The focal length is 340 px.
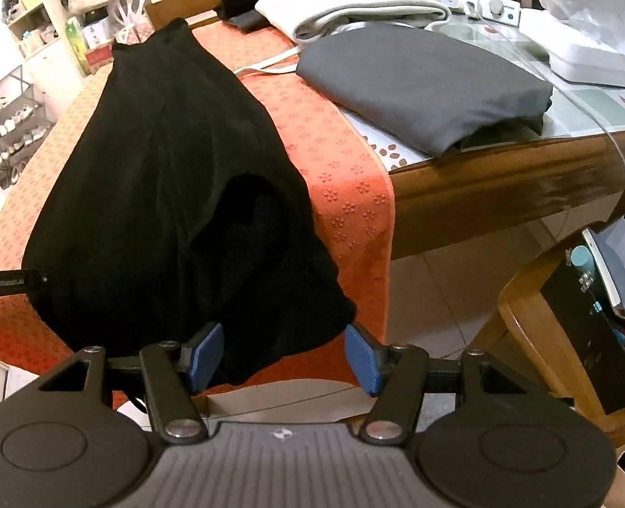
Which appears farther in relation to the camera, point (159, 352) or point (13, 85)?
point (13, 85)

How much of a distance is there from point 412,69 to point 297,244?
0.782 feet

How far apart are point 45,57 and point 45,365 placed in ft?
9.022

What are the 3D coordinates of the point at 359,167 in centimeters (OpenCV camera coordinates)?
(4.4, -7.9, 30.7)

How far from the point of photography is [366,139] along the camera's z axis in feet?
1.102

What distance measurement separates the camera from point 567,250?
1.503 feet

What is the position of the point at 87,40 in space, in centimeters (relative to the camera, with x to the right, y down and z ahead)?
(-172.8, -168.1, 184.9)

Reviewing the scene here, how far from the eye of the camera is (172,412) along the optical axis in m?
0.059

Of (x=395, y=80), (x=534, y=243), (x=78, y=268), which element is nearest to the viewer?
(x=78, y=268)

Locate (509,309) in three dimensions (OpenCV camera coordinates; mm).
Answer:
(363, 102, 547)

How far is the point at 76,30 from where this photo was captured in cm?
176.2

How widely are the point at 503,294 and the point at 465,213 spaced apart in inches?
12.65

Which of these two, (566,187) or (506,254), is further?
(506,254)

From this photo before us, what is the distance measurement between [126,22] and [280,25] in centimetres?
249.1

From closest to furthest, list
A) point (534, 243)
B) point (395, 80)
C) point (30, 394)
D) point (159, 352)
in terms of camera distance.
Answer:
1. point (30, 394)
2. point (159, 352)
3. point (395, 80)
4. point (534, 243)

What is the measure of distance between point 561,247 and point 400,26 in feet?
1.664

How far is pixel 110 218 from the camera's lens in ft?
0.985

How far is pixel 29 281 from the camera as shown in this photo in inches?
10.40

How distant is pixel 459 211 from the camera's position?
1.130ft

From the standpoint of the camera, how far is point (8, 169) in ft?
6.885

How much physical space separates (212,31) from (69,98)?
2275 millimetres

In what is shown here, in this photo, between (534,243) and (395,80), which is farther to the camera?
(534,243)

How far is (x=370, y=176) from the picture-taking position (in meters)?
0.301
